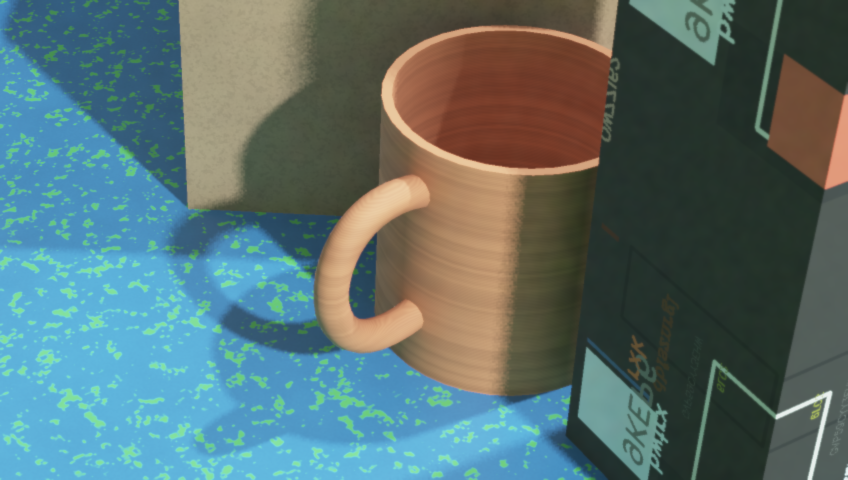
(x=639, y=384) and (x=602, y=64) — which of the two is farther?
(x=602, y=64)

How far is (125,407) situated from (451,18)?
0.155m

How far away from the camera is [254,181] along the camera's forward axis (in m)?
0.611

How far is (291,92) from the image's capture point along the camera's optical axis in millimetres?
589

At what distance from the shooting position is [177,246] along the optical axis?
0.602m

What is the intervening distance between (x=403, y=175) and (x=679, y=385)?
102 millimetres

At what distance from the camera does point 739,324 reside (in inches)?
17.59

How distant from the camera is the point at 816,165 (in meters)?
0.404

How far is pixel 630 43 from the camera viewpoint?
45.0cm

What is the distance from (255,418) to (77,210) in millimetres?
118

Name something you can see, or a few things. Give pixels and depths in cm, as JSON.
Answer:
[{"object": "mug", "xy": [473, 224], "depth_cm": 51.5}]

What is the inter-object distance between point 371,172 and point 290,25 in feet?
0.199

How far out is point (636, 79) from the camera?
45.3 cm

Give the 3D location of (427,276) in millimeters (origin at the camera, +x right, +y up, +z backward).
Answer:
(1, -11, -534)

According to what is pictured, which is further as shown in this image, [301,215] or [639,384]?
[301,215]

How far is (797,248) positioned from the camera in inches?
16.49

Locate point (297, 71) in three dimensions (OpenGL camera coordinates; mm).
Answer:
(-40, 53, -585)

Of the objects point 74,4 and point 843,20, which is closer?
point 843,20
